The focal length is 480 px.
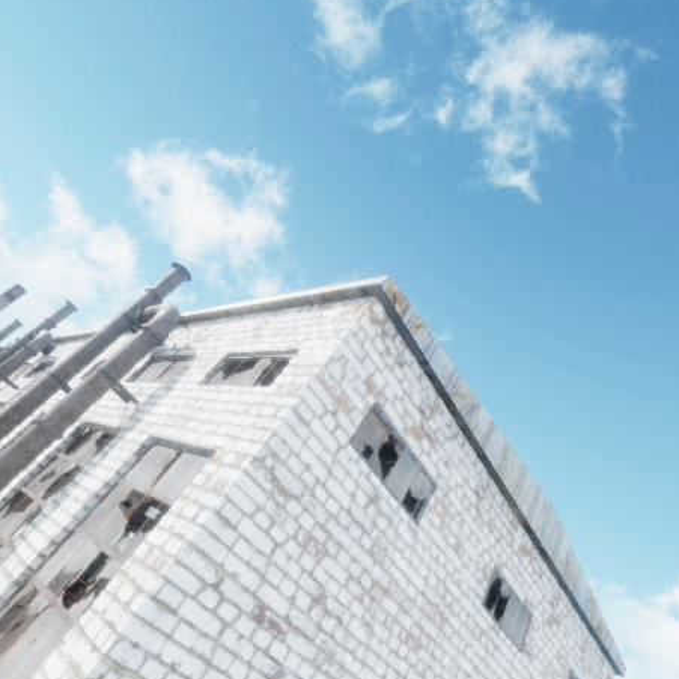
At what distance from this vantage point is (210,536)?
7.28 metres

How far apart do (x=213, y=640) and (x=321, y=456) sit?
3108 mm

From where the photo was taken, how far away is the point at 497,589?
19154 millimetres

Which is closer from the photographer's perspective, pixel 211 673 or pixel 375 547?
pixel 211 673

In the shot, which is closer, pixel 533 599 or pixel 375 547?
pixel 375 547

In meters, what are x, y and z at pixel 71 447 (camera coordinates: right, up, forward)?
(-7.63, -3.13, 14.48)

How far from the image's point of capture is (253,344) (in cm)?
1156

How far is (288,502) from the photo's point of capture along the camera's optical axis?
823 centimetres

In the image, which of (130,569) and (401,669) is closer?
(130,569)

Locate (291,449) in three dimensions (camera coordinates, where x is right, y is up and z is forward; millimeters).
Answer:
(-795, -1882, 8318)

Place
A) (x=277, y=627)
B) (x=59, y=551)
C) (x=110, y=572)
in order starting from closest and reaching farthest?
1. (x=277, y=627)
2. (x=59, y=551)
3. (x=110, y=572)

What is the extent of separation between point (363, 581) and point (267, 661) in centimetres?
223

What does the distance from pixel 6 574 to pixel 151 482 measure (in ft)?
9.42

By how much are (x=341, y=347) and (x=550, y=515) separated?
31.6 feet

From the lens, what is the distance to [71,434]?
45.5 ft

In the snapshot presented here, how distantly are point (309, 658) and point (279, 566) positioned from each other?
1.81m

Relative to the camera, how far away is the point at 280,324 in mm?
11578

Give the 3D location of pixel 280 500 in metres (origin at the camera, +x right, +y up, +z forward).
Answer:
(-0.95, -2.68, 8.13)

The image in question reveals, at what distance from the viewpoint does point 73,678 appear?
247 inches

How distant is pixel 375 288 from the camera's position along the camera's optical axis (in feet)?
32.0

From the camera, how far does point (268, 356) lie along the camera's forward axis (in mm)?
10783

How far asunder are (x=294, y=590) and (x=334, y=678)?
201 cm

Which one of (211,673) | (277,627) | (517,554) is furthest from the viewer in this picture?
(517,554)
